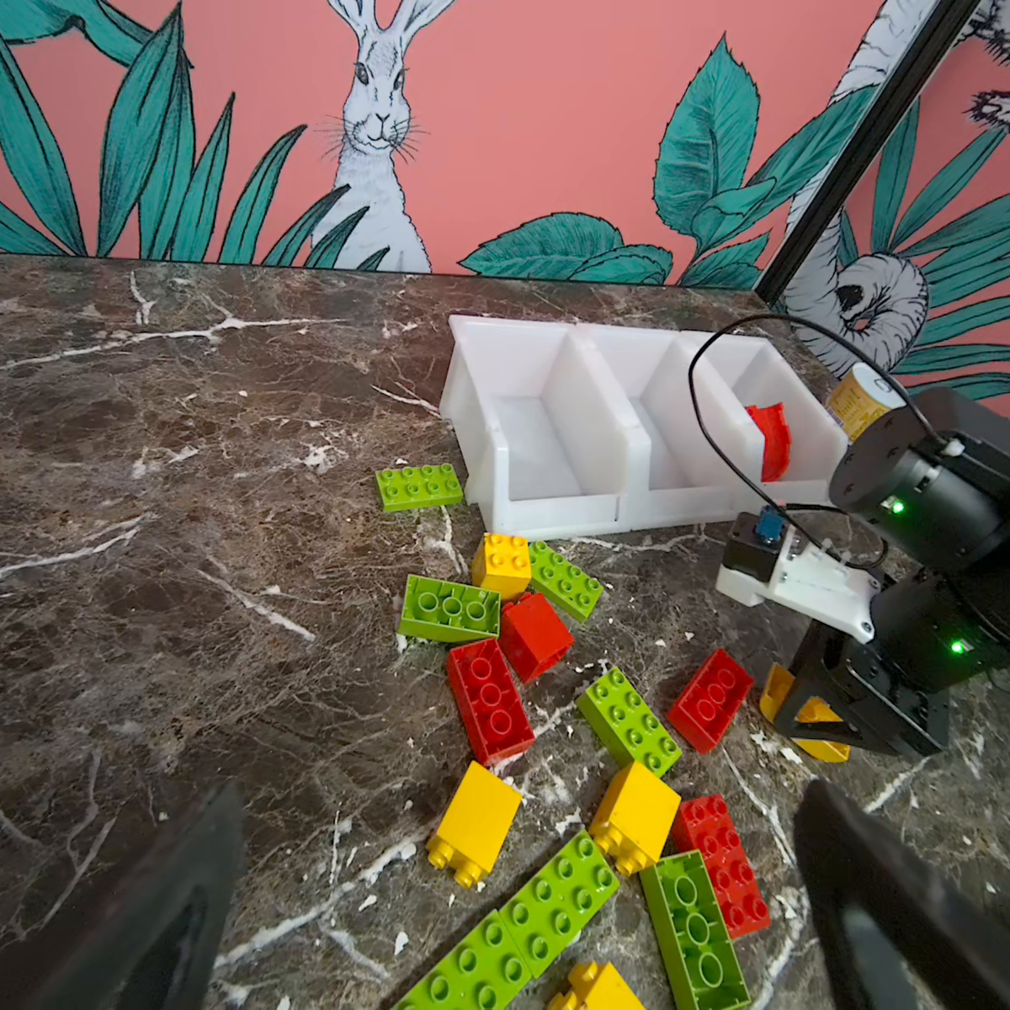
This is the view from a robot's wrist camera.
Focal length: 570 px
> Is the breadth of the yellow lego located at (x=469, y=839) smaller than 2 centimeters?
no
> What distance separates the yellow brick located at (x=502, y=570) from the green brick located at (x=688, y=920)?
20.7 centimeters
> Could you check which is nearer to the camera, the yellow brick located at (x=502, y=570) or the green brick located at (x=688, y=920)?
the green brick
